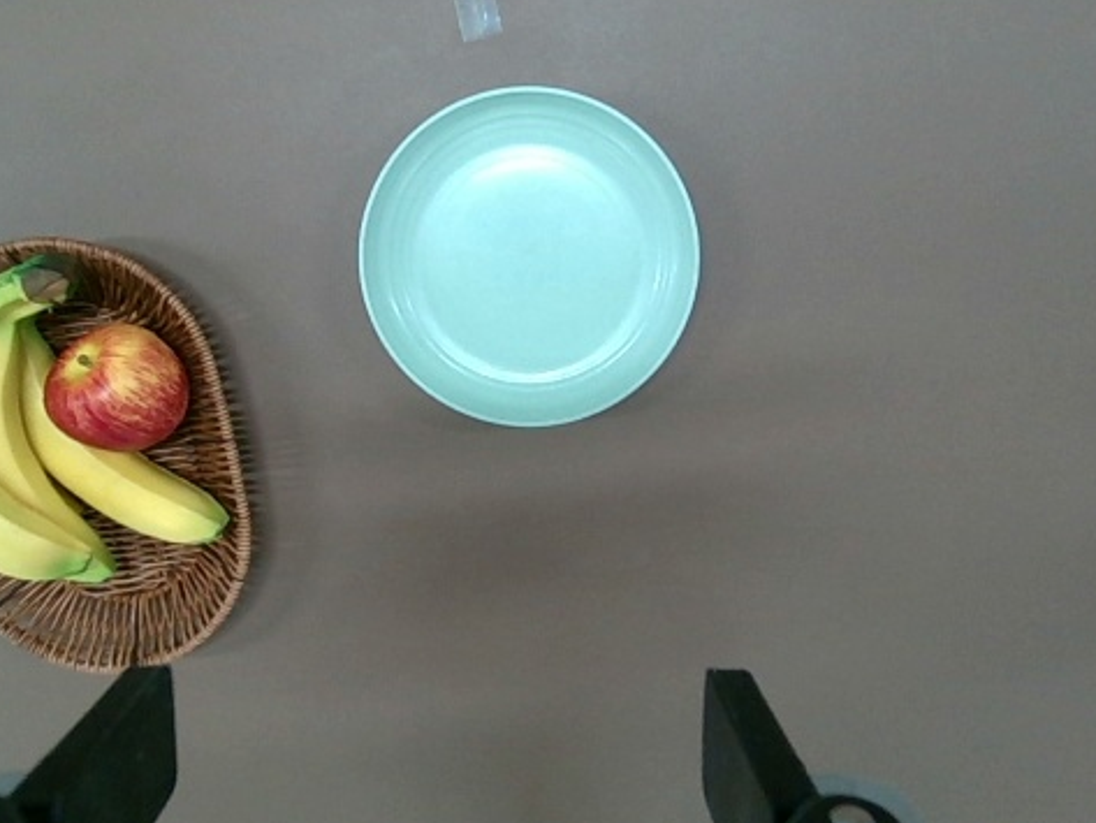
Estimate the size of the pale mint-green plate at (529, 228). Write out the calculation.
True size ≈ 19.7 cm
Opposite edges: (529, 86), (529, 425)
Size in the image = 425 - 86 = 339 px
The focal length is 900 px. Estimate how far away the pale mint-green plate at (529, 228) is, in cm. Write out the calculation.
Distance = focal length × true size / size in the image = 900 × 19.7 / 339 = 52.3 cm
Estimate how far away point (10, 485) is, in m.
0.509
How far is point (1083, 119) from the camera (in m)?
0.512
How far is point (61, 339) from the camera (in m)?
0.558
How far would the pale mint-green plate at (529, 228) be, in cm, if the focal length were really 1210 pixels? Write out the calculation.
Distance = focal length × true size / size in the image = 1210 × 19.7 / 339 = 70.3 cm
